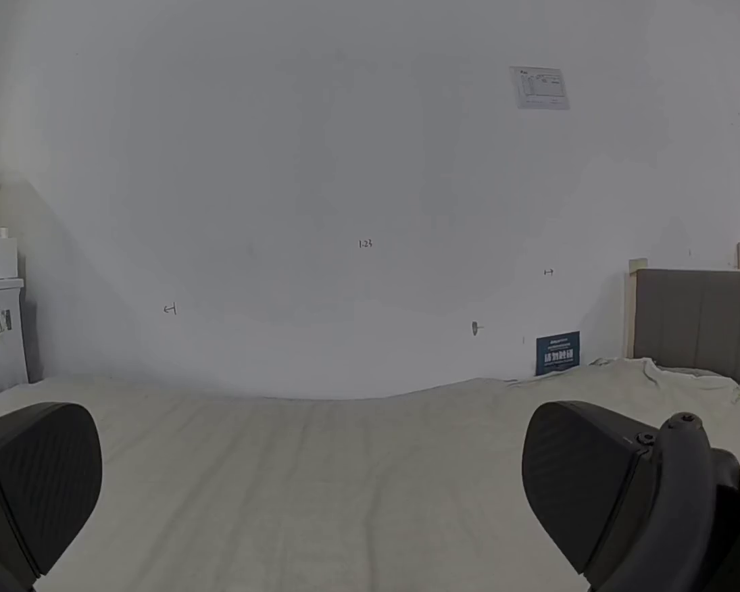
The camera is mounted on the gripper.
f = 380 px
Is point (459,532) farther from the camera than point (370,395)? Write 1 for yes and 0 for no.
0
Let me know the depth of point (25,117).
Approximately 1.017 m
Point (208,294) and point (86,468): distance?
Approximately 1.164 m
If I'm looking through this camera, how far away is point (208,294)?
Approximately 1.146 m
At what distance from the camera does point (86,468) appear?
Approximately 0.070 m
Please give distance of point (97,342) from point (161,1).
Approximately 1.339 m
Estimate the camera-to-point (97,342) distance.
Approximately 1.141 m
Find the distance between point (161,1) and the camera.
Approximately 1.003 m
